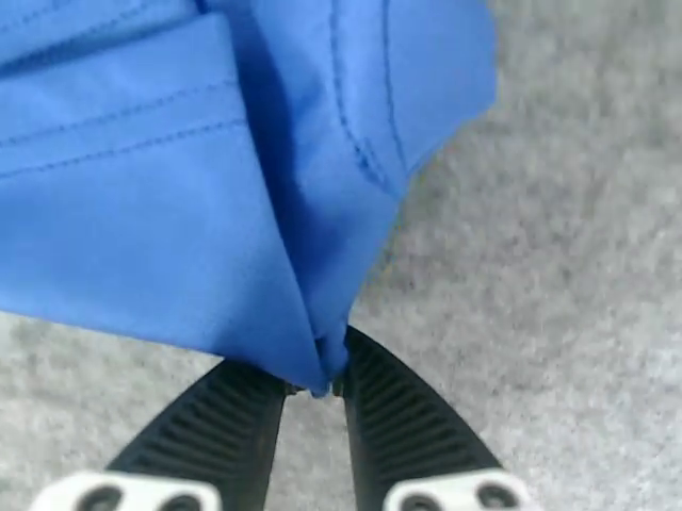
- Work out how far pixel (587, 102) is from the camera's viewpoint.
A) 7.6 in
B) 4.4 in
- B)
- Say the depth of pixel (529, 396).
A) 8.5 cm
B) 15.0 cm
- B)
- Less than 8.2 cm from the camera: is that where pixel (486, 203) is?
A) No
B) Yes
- A)
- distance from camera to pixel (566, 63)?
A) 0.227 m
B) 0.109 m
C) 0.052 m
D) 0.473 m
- B)
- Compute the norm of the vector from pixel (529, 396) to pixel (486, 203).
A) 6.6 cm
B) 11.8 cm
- A)
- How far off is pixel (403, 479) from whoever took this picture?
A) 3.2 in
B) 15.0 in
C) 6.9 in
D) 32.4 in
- A)
